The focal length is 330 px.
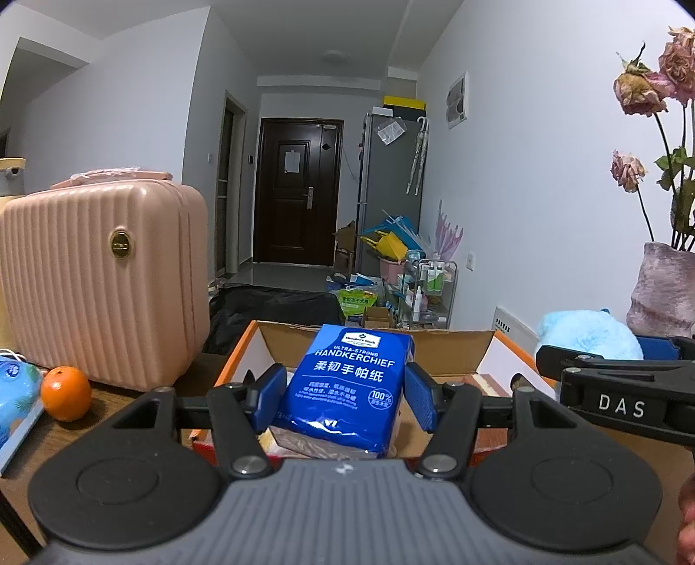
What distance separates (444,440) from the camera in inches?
2.75

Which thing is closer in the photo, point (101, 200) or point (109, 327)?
point (101, 200)

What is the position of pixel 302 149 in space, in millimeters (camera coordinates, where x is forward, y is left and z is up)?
(4280, 608, 1986)

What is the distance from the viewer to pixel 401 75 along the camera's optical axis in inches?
118.55

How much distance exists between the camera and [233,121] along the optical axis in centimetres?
346.6

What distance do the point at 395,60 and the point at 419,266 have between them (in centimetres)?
252.5

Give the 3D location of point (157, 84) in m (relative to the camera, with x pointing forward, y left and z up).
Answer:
(1.964, 1.570, 1.713)

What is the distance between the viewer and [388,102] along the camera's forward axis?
105.82 inches

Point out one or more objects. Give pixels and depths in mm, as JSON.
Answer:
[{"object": "blue handkerchief pack", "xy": [348, 391], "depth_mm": 135}, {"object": "cardboard box", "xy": [439, 352], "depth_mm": 419}]

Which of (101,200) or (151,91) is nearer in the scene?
(101,200)

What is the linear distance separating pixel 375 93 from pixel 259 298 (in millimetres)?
3941

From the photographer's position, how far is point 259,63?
3253 millimetres

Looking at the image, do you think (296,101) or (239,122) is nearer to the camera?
(239,122)

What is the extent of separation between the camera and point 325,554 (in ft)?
0.120

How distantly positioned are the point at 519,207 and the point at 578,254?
436 millimetres

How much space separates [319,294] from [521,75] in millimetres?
1280

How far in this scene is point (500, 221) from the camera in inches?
53.89

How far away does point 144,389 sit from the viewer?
0.298m
